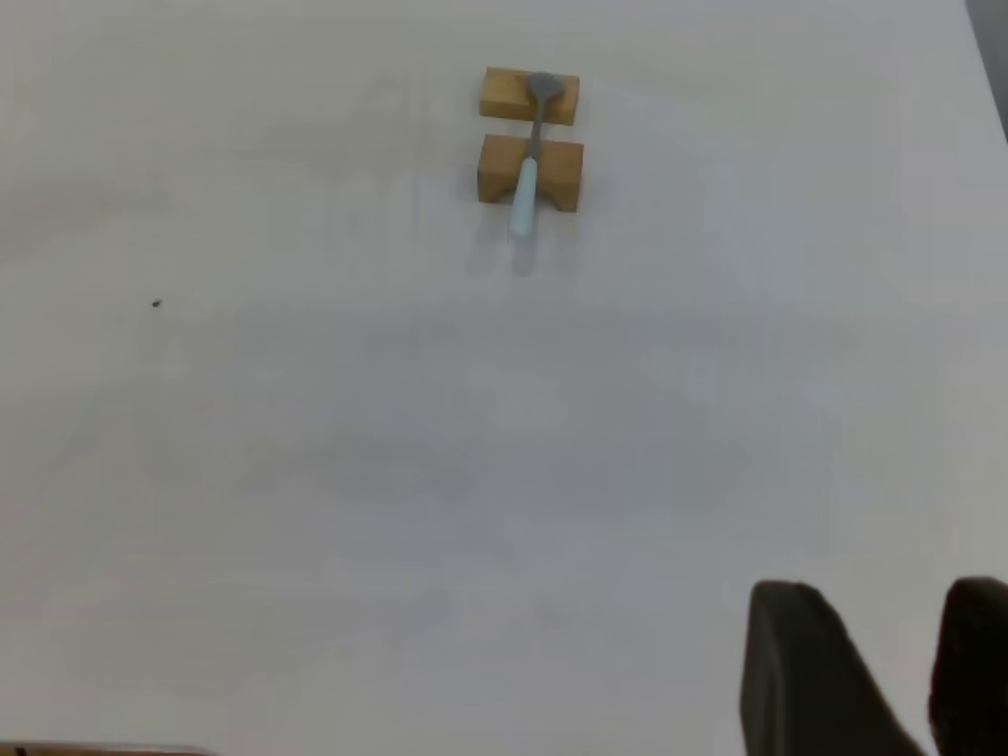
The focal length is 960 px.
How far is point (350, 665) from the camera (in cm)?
45.6
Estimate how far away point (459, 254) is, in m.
0.573
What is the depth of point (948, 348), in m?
0.544
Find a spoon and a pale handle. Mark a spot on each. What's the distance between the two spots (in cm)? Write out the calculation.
Spoon: pixel (544, 85), depth: about 62.3 cm
Pale handle: pixel (523, 211), depth: about 56.9 cm
Gap across the image: about 9.3 cm
Depth gap = 62.3 - 56.9 = 5.4 cm
Total distance = sqrt(gap across the image^2 + depth gap^2) = sqrt(9.3^2 + 5.4^2) = 10.8 cm
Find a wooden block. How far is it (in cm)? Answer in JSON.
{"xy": [506, 98], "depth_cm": 61.9}
